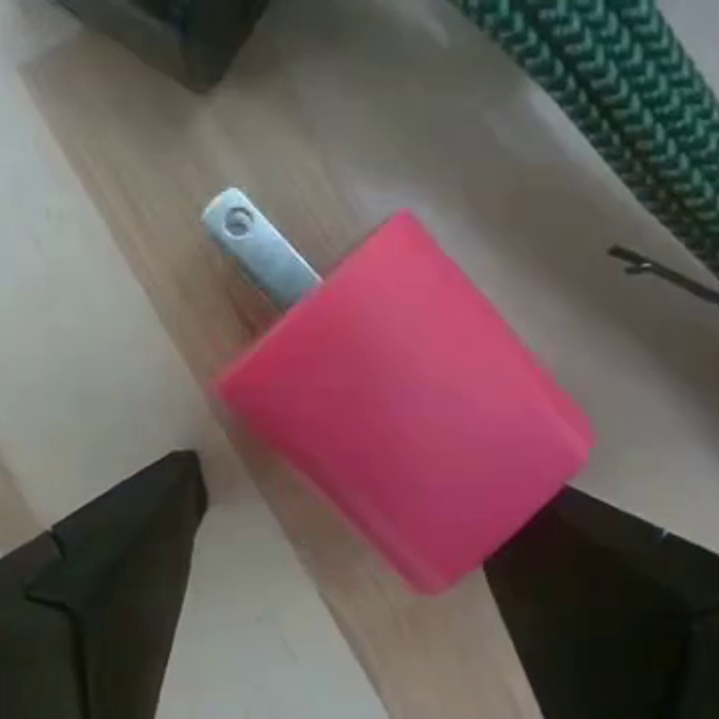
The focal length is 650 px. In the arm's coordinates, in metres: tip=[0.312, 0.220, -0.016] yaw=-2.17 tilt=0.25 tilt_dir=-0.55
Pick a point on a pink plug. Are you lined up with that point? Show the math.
Pink plug: at (400, 400)
Spot straight below the gripper: (335, 473)
Gap right in the picture: about 0.005 m
Gap up in the picture: about 0.018 m
Picture right, in the arm's axes = (cos(yaw), sin(yaw)) = (cos(-2.17), sin(-2.17)) = (-0.564, -0.826)
Picture up, in the arm's axes = (-sin(yaw), cos(yaw)) = (0.826, -0.564)
Move = gap right * picture right + gap up * picture up = 0.005 * (-0.564, -0.826) + 0.018 * (0.826, -0.564) = (0.012, -0.014) m
Goal = tip + move = (0.312, 0.220) + (0.012, -0.014) = (0.324, 0.206) m
Distance to move = sqrt(0.012^2 + (-0.014)^2) = 0.018 m
Lined up (within 0.02 m)? 0.018 < 0.02, so yes
